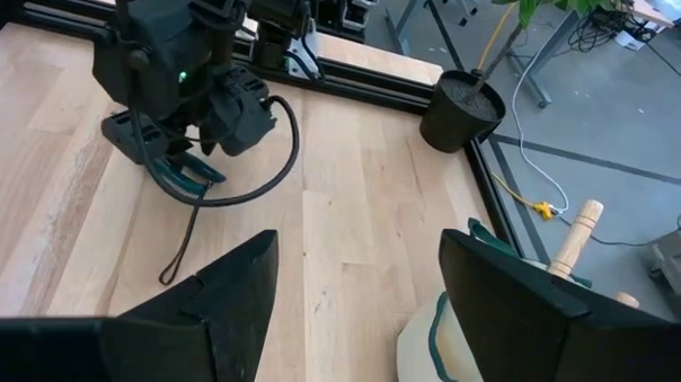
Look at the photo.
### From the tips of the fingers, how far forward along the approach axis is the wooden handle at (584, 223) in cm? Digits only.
20.1

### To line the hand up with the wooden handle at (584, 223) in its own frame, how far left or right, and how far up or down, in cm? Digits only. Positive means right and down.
23.1, 9.8

